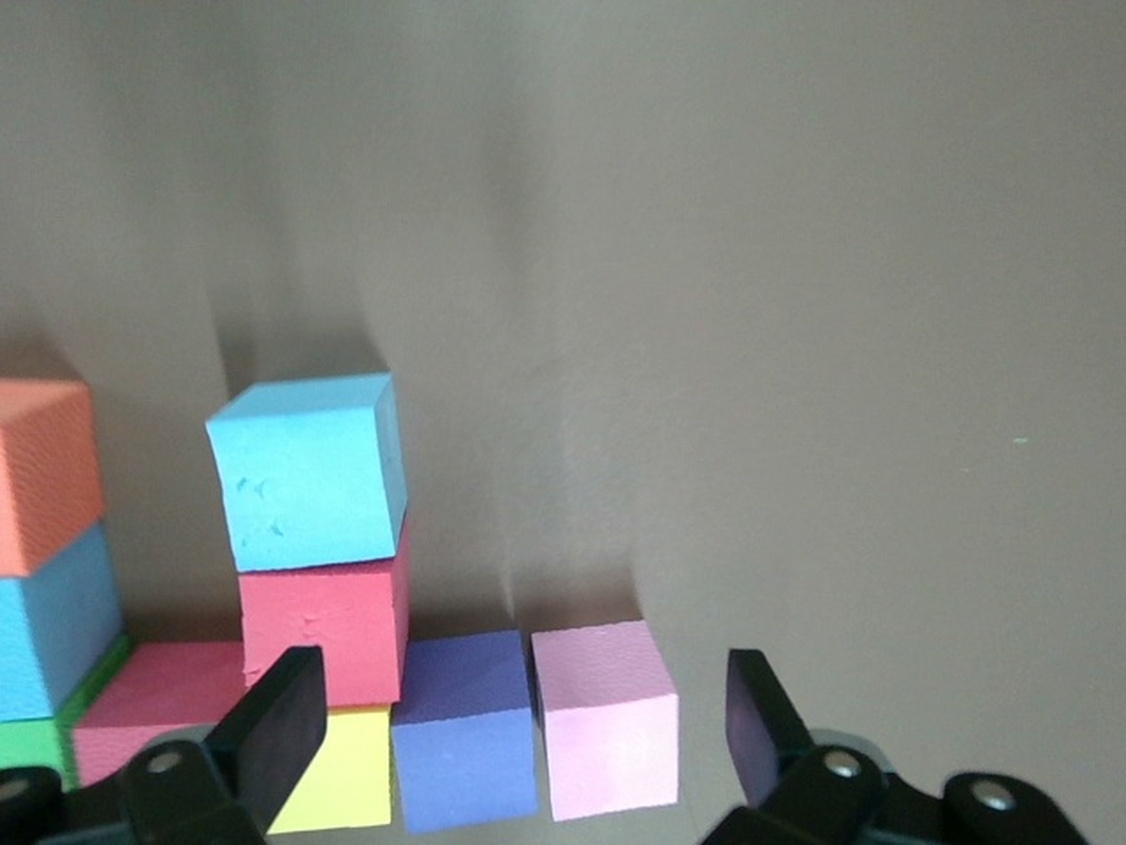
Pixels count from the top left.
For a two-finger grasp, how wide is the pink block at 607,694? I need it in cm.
Looks like 6.1 centimeters.
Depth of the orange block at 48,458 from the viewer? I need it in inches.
10.2 inches or so.
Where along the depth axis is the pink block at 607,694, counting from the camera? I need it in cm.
It's roughly 30.6 centimeters from the lens.
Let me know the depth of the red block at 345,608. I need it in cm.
The red block at 345,608 sits about 26.6 centimeters away.
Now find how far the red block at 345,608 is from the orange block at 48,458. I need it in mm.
Around 127 millimeters.
